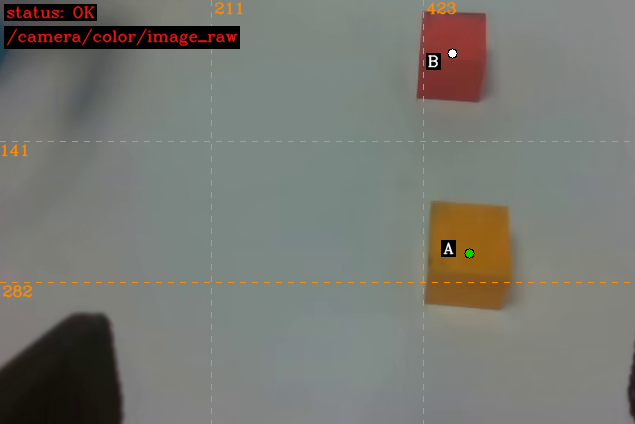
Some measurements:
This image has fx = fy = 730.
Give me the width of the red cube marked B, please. I'd say 4.0 cm.
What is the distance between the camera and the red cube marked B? 43.9 cm, roughly.
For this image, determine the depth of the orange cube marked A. That's 35.7 cm.
